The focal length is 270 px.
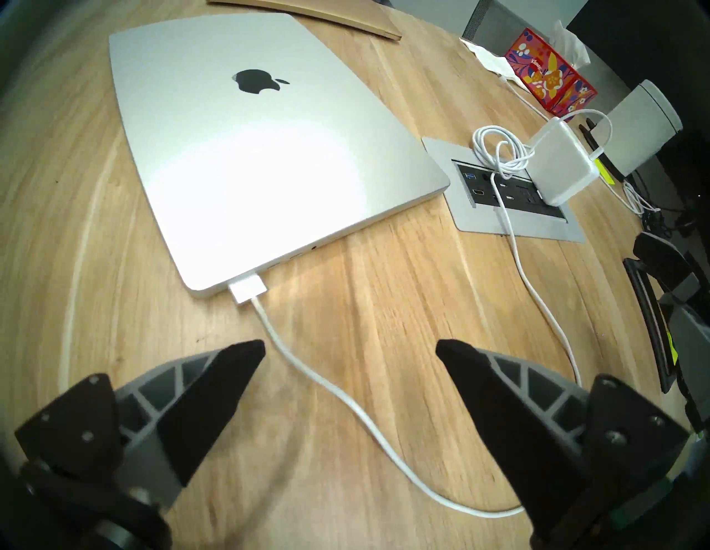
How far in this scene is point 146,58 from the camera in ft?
0.585

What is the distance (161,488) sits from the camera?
5.3 centimetres

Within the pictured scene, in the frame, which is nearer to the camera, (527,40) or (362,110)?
(362,110)

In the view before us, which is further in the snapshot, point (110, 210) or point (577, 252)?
point (577, 252)

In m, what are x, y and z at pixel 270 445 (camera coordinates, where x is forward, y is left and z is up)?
(0.126, 0.042, -0.085)

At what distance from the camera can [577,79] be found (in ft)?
1.528

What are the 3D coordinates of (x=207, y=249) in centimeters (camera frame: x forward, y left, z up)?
(13.9, 7.8, 1.4)

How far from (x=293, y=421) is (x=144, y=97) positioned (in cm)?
24.3

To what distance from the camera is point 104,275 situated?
0.127 metres

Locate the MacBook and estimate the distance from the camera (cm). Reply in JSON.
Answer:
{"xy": [246, 154], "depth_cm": 17.2}

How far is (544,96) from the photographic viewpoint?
0.550 m

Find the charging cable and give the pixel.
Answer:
(347, 399)

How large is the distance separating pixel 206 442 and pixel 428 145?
30.8 centimetres

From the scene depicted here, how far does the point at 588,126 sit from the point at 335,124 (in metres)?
0.846

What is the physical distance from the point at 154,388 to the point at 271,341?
0.266 feet

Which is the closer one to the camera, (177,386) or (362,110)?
(177,386)

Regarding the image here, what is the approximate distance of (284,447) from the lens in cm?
12.8

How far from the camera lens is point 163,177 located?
0.475 feet

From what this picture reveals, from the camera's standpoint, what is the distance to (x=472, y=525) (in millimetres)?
138
